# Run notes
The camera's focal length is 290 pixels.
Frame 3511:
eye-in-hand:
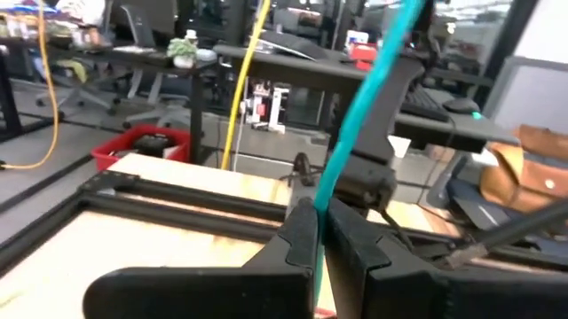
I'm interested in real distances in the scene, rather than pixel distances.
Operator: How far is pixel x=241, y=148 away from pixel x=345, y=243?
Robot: I get 252 centimeters.
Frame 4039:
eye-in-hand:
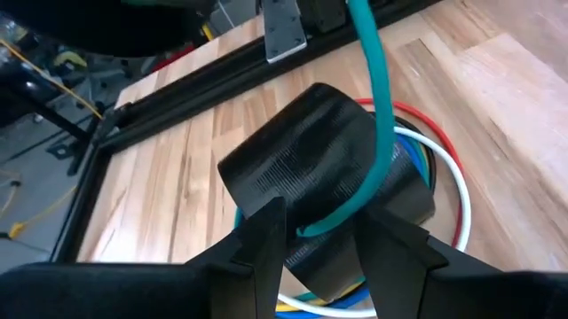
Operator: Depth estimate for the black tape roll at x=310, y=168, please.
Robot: The black tape roll at x=310, y=168 sits about 13 centimeters away.
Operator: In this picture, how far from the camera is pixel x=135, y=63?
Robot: I'd say 288 centimeters.
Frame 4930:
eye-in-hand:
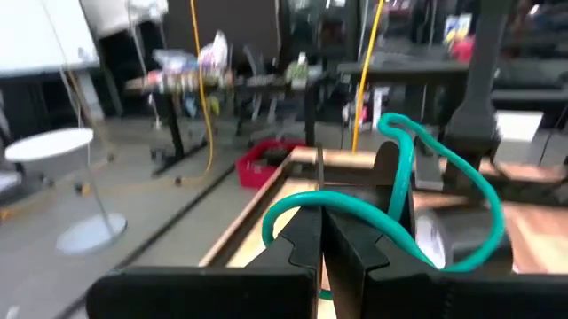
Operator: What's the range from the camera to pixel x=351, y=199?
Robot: About 9 centimeters from the camera.
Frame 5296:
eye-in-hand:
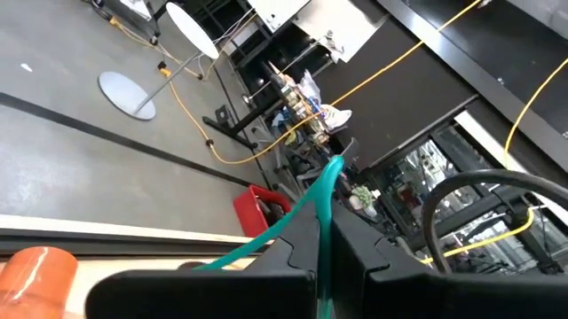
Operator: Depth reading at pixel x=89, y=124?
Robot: Somewhere near 149 centimeters.
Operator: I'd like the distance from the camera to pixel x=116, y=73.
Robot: Maybe 199 centimeters.
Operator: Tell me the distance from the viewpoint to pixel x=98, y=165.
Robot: About 138 centimeters.
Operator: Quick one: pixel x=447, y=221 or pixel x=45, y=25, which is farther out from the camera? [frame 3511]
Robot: Pixel x=45, y=25.
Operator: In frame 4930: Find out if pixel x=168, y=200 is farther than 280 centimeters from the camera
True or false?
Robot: false
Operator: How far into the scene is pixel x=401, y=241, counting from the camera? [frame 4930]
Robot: 7 centimeters, roughly.
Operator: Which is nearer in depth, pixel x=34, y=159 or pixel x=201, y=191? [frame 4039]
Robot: Should be pixel x=201, y=191.
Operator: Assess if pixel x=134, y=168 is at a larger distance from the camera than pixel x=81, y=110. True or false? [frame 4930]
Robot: false
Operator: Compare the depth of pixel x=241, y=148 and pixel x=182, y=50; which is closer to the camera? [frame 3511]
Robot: pixel x=182, y=50
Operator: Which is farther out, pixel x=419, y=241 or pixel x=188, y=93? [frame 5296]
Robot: That would be pixel x=188, y=93.
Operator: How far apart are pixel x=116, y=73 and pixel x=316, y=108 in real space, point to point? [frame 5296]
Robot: Roughly 147 centimeters in a straight line.
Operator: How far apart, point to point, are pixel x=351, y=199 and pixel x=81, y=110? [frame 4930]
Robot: Roughly 474 centimeters in a straight line.
